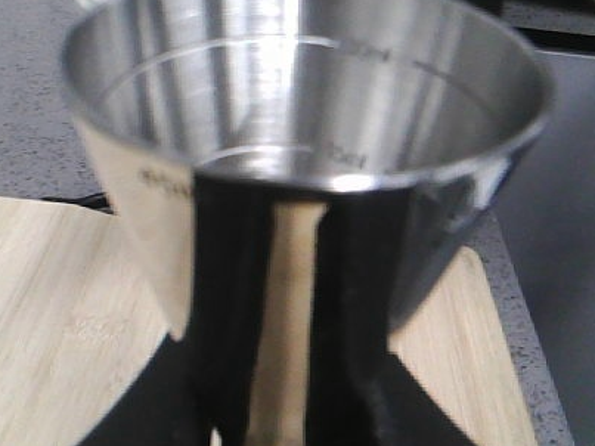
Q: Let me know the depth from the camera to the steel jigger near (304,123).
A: 0.100 meters from the camera.
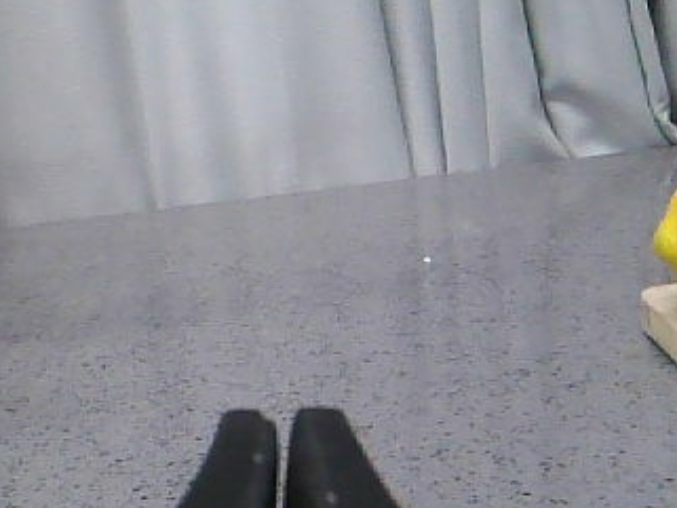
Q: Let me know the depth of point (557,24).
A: 0.764 meters from the camera.
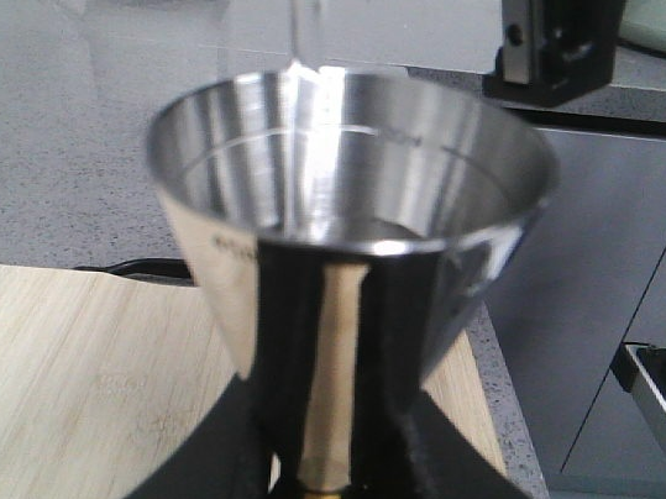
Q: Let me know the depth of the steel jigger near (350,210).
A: 0.101 meters from the camera.
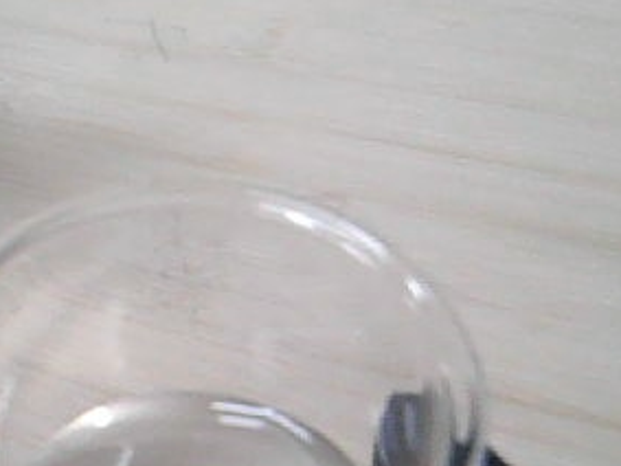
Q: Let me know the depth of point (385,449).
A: 0.114 meters from the camera.
